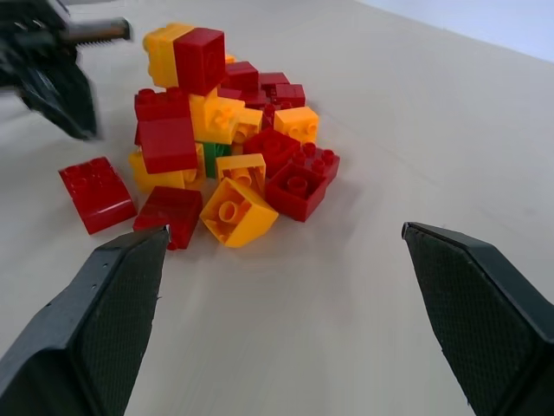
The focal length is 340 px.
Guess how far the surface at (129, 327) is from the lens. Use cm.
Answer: Around 7.3 cm
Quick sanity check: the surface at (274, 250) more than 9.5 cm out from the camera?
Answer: Yes
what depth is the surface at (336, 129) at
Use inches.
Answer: Around 12.5 in
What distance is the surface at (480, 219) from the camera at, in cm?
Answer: Around 23.5 cm
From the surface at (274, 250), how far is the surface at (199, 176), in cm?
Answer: Around 8.1 cm
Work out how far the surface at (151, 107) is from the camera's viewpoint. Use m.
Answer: Around 0.202 m
